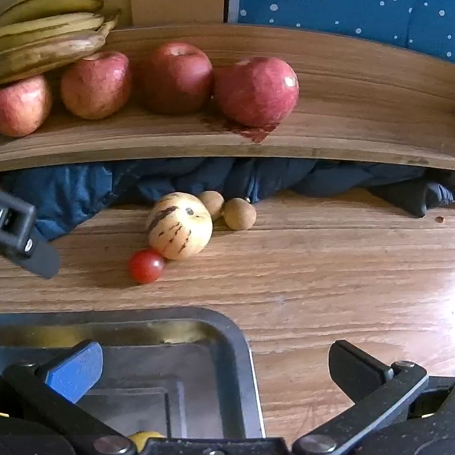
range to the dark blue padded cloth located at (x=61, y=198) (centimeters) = 27.5
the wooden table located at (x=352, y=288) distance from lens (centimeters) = 26.2
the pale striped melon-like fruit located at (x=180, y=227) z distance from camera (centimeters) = 24.4
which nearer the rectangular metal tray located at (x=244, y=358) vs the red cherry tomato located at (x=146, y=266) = rectangular metal tray
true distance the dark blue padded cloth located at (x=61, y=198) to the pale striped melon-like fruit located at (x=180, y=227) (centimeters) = 11.4
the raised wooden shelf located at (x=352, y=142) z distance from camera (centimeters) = 27.6
